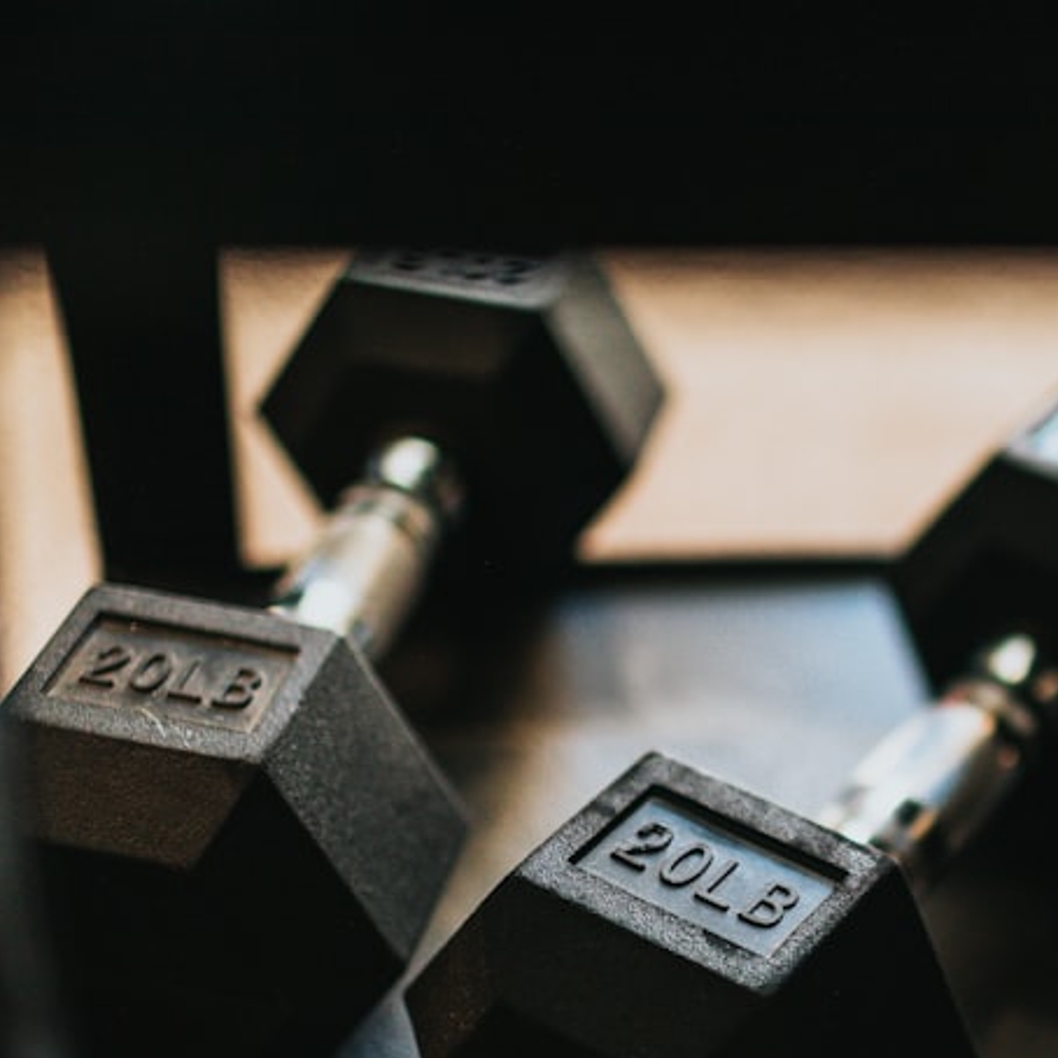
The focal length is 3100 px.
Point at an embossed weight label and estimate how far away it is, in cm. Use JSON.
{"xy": [707, 875], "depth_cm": 63.9}
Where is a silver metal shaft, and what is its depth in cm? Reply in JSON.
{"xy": [951, 760], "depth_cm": 73.9}
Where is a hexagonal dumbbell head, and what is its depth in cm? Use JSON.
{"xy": [697, 1049], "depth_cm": 60.6}
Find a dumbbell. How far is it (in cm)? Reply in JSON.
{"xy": [791, 944], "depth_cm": 62.1}
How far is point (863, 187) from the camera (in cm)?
41.4
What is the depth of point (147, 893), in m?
0.657
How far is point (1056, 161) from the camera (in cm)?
41.9
